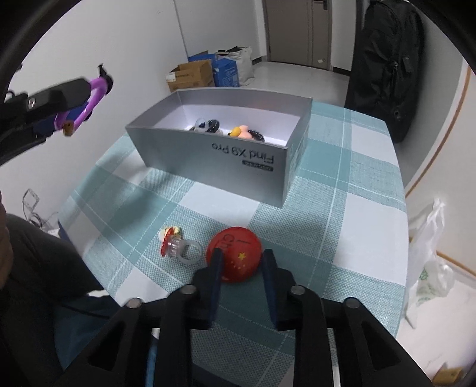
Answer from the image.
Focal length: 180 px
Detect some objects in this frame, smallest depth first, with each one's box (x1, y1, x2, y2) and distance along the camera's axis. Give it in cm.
- red round badge: [206, 227, 262, 282]; 11.9 cm
- clear plastic ring toy: [160, 227, 203, 265]; 12.6 cm
- gray cardboard box: [126, 88, 312, 207]; 12.8 cm
- black hair tie: [248, 129, 265, 142]; 20.5 cm
- brown cardboard box: [166, 60, 215, 92]; 84.7 cm
- blue cardboard box: [188, 52, 240, 87]; 105.8 cm
- white plastic bag: [227, 47, 254, 86]; 113.4 cm

